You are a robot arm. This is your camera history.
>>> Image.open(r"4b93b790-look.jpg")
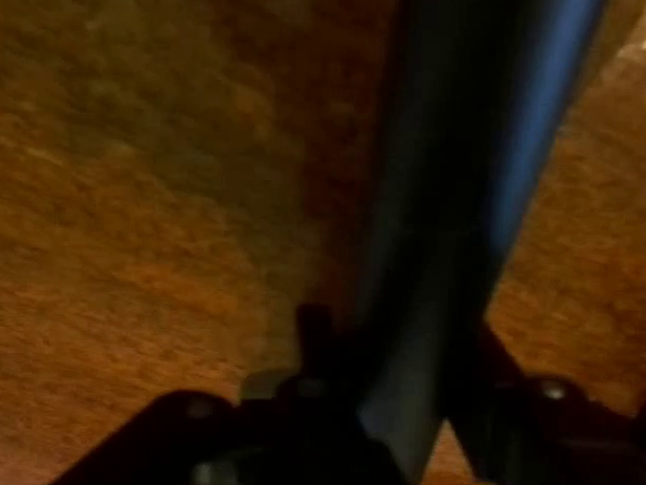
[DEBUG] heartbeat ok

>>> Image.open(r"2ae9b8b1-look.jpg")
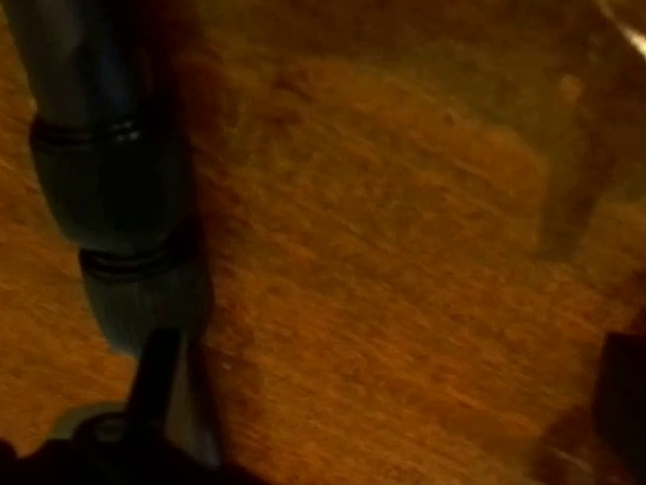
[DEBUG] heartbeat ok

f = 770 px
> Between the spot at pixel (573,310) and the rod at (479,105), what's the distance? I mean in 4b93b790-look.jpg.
My estimate is 10.7 cm.
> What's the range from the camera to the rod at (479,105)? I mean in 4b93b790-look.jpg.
That's 10.9 cm.
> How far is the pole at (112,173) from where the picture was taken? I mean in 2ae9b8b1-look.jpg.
16.0 cm, roughly.
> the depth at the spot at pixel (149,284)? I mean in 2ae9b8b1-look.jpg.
I'd estimate 17.9 cm.
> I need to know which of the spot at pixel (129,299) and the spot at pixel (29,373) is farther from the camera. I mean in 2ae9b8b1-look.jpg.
The spot at pixel (29,373) lies farther out.
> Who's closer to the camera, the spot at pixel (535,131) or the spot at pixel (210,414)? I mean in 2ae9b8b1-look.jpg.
Going with the spot at pixel (535,131).
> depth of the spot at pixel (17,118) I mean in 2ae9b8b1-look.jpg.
The depth is 18.9 cm.
